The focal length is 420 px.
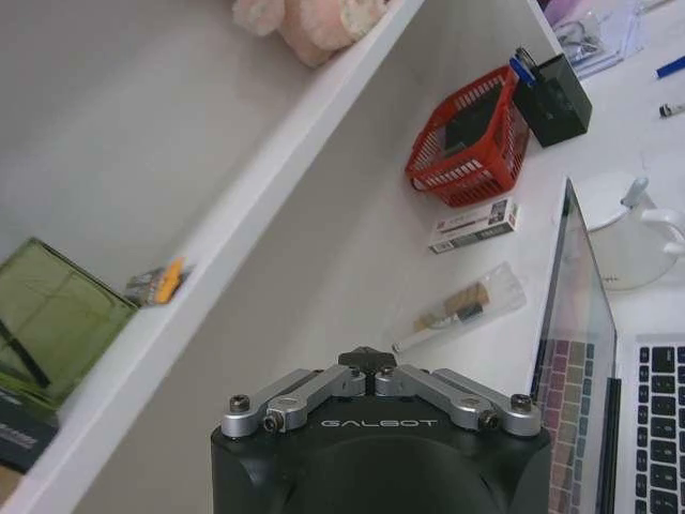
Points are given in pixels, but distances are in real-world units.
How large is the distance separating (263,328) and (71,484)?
339mm

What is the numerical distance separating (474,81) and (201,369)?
707 millimetres

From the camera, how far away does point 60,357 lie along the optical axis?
0.981 feet

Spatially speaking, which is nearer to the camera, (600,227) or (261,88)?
(600,227)

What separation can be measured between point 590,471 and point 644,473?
0.213 feet

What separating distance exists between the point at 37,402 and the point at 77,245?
20.1 centimetres

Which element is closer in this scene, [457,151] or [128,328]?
[128,328]

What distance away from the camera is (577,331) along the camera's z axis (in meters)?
0.284

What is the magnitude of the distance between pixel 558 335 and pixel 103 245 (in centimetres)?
43.0

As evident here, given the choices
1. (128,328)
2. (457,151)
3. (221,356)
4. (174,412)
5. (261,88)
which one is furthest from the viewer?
(457,151)

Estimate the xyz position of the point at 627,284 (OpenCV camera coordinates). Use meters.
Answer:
(0.295, 0.024, 0.431)

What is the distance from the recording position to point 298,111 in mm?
463

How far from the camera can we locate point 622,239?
1.313 ft

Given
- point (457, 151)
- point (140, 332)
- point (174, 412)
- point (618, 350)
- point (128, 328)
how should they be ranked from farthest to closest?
point (457, 151) → point (174, 412) → point (618, 350) → point (128, 328) → point (140, 332)

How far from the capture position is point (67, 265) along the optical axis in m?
0.308

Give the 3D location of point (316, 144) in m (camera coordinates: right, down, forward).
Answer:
(-0.021, -0.094, 0.338)

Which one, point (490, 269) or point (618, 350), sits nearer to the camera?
point (618, 350)

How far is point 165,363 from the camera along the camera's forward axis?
0.782 ft

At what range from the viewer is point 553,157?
2.228 feet

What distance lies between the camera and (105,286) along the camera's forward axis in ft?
1.053

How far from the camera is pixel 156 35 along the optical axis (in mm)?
520

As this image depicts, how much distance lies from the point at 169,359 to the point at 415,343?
0.421 meters

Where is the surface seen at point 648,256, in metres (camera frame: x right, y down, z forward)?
(0.298, -0.005, 0.407)
